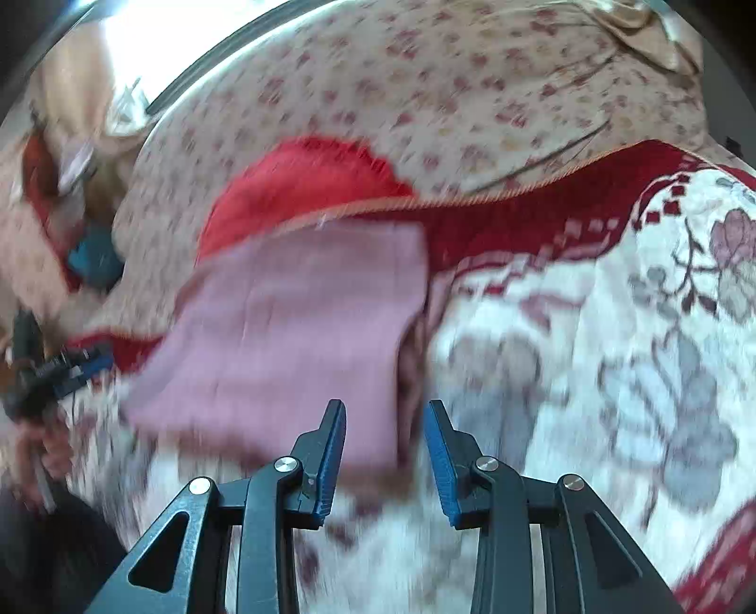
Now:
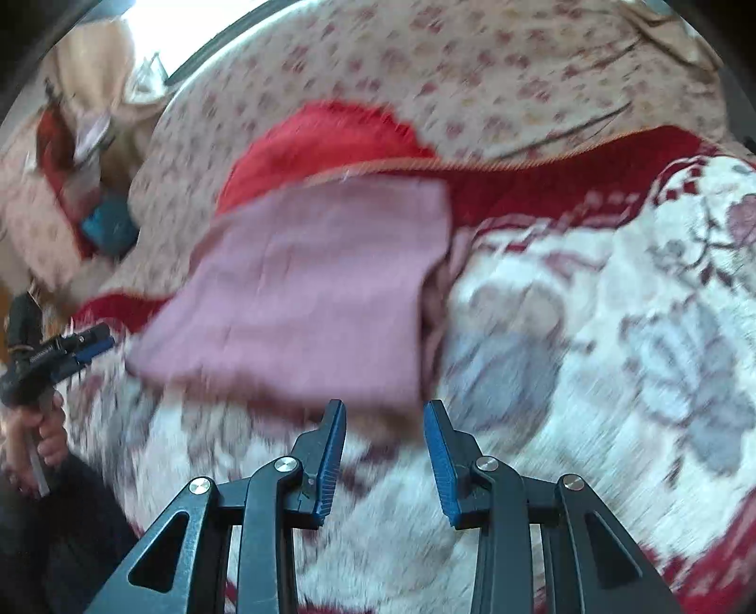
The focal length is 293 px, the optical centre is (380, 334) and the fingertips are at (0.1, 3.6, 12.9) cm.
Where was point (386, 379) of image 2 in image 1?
[368, 440]
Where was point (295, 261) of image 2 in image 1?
[276, 312]
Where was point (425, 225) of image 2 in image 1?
[402, 273]
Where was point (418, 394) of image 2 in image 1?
[397, 460]
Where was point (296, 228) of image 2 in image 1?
[275, 277]
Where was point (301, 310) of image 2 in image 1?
[284, 365]
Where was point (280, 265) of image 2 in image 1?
[262, 315]
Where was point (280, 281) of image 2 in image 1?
[263, 333]
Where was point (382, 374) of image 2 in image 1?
[365, 435]
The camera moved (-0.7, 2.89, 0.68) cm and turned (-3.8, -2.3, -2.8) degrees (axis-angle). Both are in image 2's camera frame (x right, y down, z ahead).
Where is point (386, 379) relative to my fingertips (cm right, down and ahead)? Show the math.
Same point in image 1: (368, 440)
Lens distortion: too large to triangulate
Depth ≈ 17.6 cm
Right of the camera = (x - centre x) × depth / focal length = (386 - 380) × 17.6 / 293 = 0.4 cm
Down from the camera = (y - centre y) × depth / focal length = (379 - 334) × 17.6 / 293 = 2.7 cm
From the fingertips = (right, down, depth) - fingertips = (0.4, 2.7, 17.6) - (0.1, 3.6, 12.9) = (0.3, -0.9, 4.7) cm
Would the fingertips close on that exact spot? no
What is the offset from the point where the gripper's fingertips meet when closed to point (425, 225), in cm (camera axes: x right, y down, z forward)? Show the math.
Same point in image 1: (402, 273)
Lens distortion: too large to triangulate
Depth ≈ 28.4 cm
Right of the camera ≈ 4.6 cm
Down from the camera ≈ -11.2 cm
From the fingertips = (right, down, depth) - fingertips = (4.6, -11.2, 28.4) - (0.1, 3.6, 12.9) = (4.5, -14.8, 15.5) cm
Would the fingertips close on that exact spot? no
